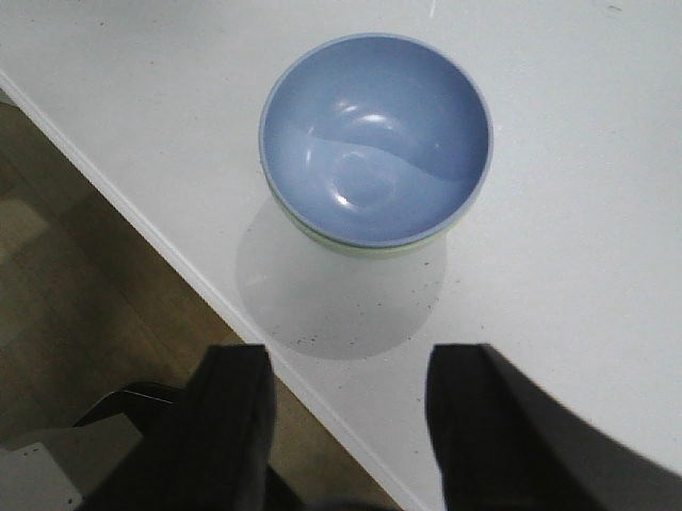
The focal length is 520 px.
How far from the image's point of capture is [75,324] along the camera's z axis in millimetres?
1155

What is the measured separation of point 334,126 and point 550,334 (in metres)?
0.194

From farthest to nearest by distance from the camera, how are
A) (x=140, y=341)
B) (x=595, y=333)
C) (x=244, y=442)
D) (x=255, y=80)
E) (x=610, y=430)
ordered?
1. (x=140, y=341)
2. (x=255, y=80)
3. (x=595, y=333)
4. (x=610, y=430)
5. (x=244, y=442)

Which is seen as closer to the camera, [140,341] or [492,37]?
[492,37]

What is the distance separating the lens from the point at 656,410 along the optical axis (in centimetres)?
31.4

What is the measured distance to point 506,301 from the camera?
340 mm

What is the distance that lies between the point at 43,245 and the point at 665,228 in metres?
1.257

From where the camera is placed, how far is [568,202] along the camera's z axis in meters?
0.368

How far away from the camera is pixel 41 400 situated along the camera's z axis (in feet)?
3.561

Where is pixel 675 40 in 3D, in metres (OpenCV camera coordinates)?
(0.273, -0.164, 0.428)

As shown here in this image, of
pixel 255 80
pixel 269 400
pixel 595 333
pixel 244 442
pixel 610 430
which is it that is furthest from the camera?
pixel 255 80

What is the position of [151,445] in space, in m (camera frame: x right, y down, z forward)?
(-0.028, 0.031, 0.080)

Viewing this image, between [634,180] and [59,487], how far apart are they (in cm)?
68.3

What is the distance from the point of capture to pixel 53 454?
0.663 m

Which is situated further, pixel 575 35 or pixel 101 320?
pixel 101 320

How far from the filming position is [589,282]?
13.59 inches

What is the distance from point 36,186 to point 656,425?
1365 mm

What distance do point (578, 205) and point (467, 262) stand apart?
0.298 feet

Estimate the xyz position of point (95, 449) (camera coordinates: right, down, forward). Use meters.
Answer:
(-0.337, 0.287, 0.736)

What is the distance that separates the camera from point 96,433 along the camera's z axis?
77.6 cm

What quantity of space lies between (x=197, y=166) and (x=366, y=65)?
141 millimetres

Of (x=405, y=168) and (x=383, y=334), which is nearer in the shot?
(x=383, y=334)

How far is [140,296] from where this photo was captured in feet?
3.864
